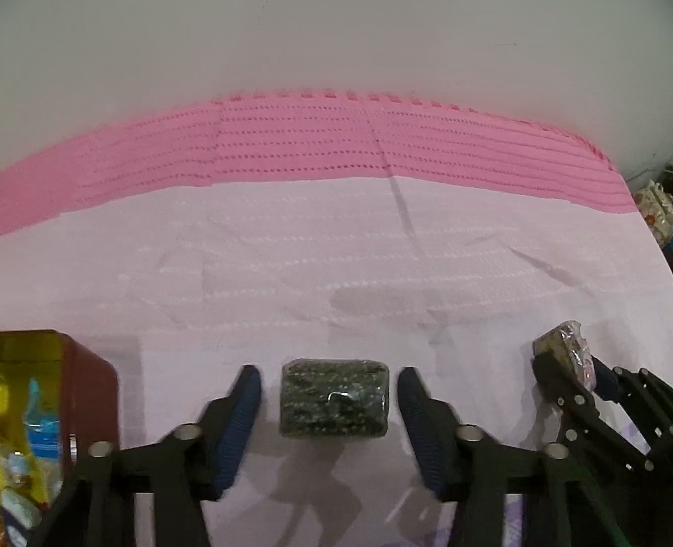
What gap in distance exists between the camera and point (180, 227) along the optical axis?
191 mm

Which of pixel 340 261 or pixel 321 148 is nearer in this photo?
pixel 340 261

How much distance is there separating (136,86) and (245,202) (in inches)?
8.38

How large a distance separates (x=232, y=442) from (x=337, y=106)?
30.3 centimetres

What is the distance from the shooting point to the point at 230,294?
0.557 ft

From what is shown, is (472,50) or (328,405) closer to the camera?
(328,405)

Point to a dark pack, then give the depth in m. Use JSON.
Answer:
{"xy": [334, 406], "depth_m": 0.094}

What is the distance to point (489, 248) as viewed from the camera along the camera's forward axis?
0.212 m

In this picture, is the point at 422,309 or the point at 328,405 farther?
the point at 422,309

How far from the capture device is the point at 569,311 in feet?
0.623

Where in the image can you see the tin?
(0,354)

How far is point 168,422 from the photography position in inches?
4.99

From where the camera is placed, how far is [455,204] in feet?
0.760

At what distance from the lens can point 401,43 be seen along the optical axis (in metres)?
0.251

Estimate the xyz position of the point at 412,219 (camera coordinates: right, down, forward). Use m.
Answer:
(0.055, -0.039, 0.216)

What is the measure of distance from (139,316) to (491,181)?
0.990 feet

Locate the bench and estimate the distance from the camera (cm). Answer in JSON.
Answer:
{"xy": [276, 278], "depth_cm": 17.9}

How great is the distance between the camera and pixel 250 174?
0.224m

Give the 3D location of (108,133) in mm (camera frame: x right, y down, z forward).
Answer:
(-248, -161, 247)

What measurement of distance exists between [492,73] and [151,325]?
0.414 meters
